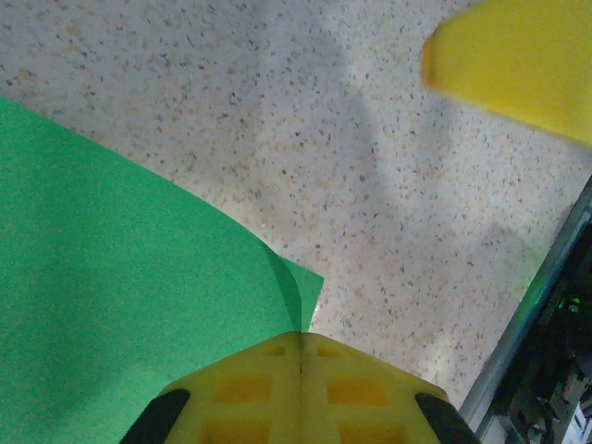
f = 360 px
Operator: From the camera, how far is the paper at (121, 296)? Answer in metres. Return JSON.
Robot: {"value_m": 0.135}
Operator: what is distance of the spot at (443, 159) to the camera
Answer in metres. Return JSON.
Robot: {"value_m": 0.230}
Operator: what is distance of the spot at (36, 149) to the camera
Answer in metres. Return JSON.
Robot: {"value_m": 0.126}
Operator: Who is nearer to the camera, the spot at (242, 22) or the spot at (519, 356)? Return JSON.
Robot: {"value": "spot at (242, 22)"}
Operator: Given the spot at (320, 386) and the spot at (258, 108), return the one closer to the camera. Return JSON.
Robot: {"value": "spot at (320, 386)"}
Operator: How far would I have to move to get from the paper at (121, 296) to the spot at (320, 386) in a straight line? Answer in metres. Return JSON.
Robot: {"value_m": 0.099}
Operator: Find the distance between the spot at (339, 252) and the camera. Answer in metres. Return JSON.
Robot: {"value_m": 0.187}
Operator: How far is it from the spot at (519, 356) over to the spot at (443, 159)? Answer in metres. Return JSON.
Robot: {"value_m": 0.152}
